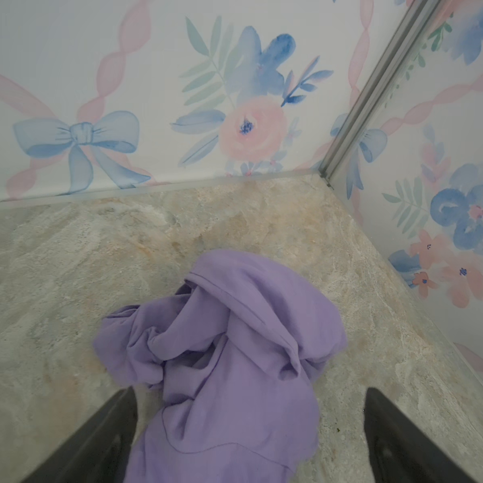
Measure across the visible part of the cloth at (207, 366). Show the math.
Real size ≈ 25.1 cm
Opposite edges: (106, 366), (324, 366)
Apparent size = 324 - 106 = 218 px
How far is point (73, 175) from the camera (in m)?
0.39
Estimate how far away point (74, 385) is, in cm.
26.7
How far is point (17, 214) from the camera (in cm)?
34.6
